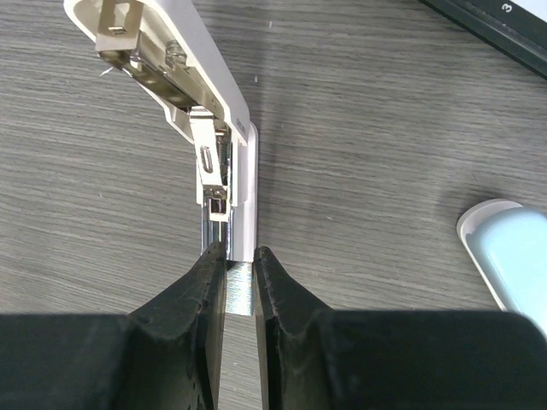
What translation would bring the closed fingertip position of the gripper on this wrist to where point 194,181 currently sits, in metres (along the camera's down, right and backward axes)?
(-0.033, -0.032, -0.062)

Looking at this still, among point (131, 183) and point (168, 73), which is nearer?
point (168, 73)

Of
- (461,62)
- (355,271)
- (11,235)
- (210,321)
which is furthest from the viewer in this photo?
(11,235)

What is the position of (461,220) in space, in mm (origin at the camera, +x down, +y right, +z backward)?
(8, 90, -183)

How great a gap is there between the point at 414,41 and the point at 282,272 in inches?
5.18

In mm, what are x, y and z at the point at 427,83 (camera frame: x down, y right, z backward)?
(-57, 72, -179)

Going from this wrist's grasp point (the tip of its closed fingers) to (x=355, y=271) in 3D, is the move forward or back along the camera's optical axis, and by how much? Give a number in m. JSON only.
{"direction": "forward", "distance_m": 0.054}

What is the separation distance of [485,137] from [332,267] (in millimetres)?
97

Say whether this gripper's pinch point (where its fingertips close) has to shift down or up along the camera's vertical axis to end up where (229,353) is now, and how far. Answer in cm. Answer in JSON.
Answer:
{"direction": "down", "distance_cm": 7.3}

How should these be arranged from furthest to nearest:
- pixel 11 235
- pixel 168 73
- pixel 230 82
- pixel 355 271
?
pixel 11 235, pixel 355 271, pixel 230 82, pixel 168 73

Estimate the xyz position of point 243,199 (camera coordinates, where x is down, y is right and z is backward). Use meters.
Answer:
(-0.003, -0.016, -0.190)

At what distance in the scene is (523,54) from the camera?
151mm

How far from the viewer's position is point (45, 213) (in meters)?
0.235

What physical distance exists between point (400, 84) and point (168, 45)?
11.6 centimetres

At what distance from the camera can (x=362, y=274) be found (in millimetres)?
202

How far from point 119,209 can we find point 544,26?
0.737 feet

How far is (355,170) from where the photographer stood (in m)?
0.193

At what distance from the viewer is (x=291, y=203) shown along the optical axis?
0.664ft

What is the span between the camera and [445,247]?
0.628 feet

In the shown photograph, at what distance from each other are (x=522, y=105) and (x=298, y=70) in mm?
103

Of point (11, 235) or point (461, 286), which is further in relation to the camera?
point (11, 235)

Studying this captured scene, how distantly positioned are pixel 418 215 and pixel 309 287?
0.069 metres

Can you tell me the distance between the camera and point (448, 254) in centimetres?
19.2

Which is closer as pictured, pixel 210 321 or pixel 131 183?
pixel 210 321

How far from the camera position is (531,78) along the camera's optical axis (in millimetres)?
171

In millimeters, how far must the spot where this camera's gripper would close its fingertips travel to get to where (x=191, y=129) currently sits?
57

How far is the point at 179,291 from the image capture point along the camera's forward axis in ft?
0.302
